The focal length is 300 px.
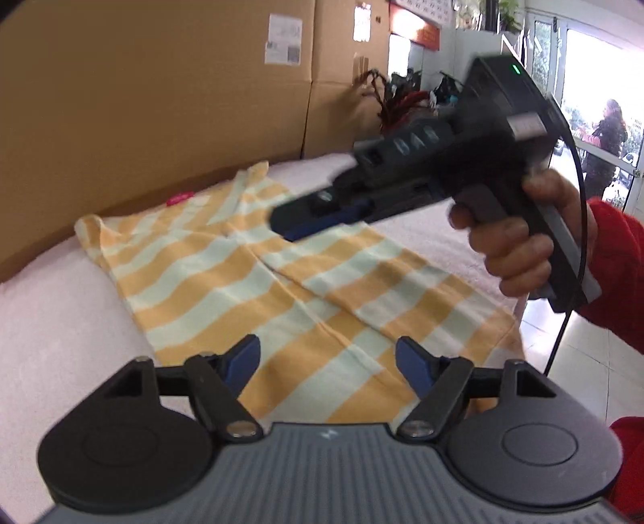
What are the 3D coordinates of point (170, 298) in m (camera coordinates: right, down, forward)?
(-0.124, 0.023, 0.207)

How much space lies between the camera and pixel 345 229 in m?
0.306

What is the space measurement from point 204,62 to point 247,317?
0.359m

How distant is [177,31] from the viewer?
258 millimetres

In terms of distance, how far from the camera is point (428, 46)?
0.763m

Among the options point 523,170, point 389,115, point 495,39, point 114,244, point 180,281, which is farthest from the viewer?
point 495,39

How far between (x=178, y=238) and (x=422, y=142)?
0.768 ft

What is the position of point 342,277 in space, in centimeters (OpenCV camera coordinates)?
(0.9, 0.7, 24.5)

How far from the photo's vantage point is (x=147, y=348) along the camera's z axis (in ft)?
0.585

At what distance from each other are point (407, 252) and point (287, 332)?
0.469 feet

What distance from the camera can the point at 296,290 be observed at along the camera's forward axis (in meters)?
0.231

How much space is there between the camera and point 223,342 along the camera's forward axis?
0.592 ft

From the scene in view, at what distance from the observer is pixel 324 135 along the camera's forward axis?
587 mm

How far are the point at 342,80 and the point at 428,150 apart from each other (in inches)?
21.64

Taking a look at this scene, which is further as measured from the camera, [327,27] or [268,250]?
[327,27]

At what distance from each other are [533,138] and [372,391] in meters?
0.157

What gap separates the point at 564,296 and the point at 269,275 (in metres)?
0.212

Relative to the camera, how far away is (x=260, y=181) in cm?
39.8

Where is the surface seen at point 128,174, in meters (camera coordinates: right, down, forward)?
(-0.270, -0.125, 0.317)

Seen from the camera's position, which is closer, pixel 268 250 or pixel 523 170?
pixel 523 170

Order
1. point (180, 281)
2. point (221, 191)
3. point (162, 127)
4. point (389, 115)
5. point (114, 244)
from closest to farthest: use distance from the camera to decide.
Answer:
point (180, 281), point (114, 244), point (162, 127), point (221, 191), point (389, 115)

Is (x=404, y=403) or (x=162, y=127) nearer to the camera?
(x=404, y=403)

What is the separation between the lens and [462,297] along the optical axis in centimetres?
22.8
